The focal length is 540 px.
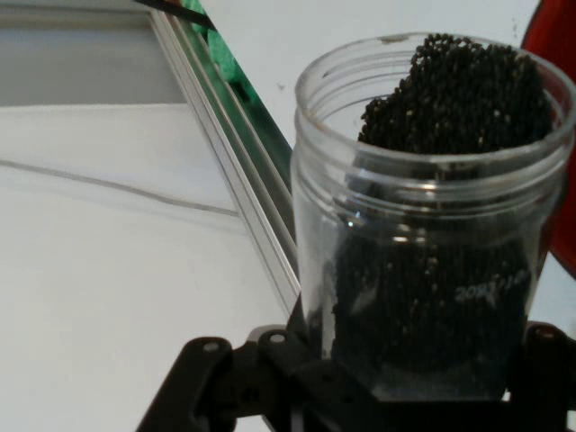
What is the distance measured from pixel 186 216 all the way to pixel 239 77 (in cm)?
23.6

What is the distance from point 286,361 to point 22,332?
0.524m

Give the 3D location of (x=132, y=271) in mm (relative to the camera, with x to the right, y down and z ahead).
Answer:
(-184, 65, 650)

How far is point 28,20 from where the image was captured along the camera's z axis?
960 mm

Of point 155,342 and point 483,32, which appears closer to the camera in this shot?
point 483,32

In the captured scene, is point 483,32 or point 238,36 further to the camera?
point 238,36

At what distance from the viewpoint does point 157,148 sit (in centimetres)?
80.8

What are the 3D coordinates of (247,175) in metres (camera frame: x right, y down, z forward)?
(-0.051, -0.052, 0.695)

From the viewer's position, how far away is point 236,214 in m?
0.742

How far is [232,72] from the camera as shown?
812 millimetres

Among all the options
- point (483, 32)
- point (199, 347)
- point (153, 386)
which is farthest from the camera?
point (153, 386)

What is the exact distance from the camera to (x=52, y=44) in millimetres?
942

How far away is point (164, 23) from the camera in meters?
0.966

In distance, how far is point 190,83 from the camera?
2.820 feet

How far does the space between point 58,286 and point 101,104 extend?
34.9 cm

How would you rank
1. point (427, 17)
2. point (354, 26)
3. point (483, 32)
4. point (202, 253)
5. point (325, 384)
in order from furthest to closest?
1. point (202, 253)
2. point (354, 26)
3. point (427, 17)
4. point (483, 32)
5. point (325, 384)

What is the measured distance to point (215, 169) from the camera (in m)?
0.798

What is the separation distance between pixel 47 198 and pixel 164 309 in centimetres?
22.1

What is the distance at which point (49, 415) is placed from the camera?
0.516 metres

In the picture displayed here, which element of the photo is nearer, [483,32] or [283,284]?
[483,32]

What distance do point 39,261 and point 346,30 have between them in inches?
17.03

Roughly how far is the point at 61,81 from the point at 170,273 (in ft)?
1.362

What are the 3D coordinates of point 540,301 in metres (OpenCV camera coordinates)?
(0.143, 0.048, 0.310)
